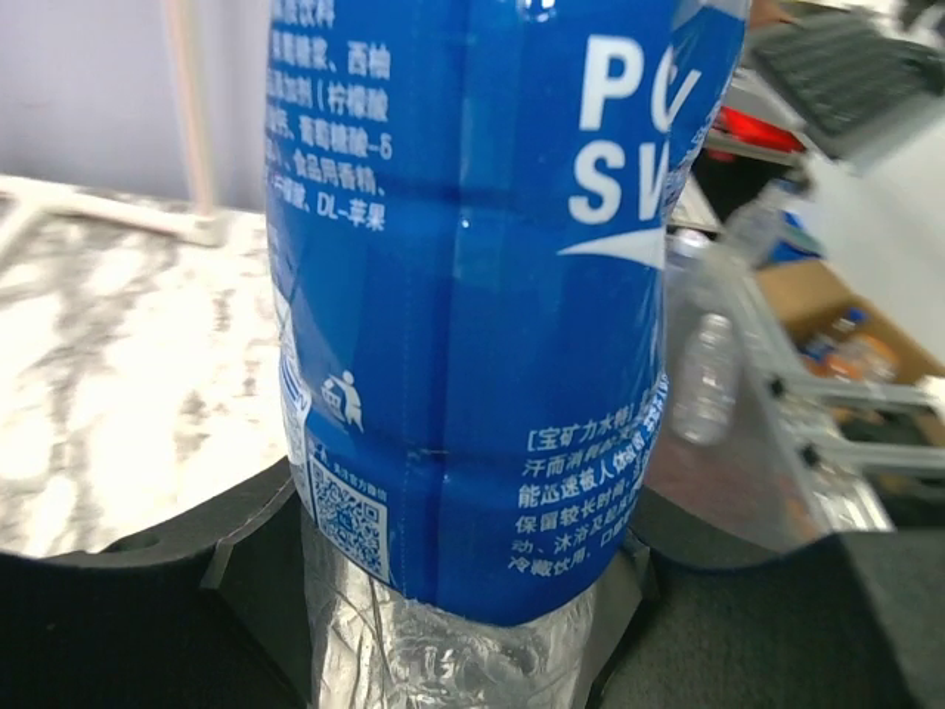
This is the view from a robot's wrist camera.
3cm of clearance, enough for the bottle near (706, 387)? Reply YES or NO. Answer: NO.
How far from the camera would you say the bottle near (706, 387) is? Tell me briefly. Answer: Roughly 72.3cm.
